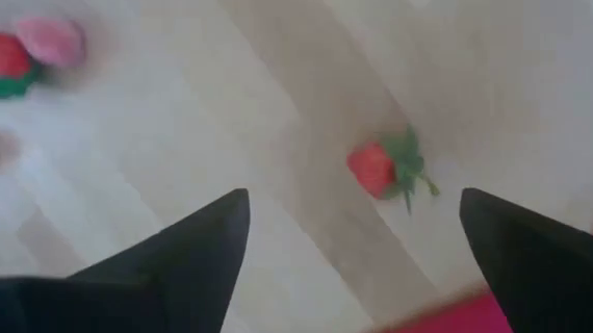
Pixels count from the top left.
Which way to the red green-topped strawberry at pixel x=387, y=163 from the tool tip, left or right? With the gripper as reference, the red green-topped strawberry at pixel x=387, y=163 sits to the right.
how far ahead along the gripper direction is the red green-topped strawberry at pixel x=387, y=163 Depth-wise, along the approach, the red green-topped strawberry at pixel x=387, y=163 lies in front of the fingers by 5.3 cm.
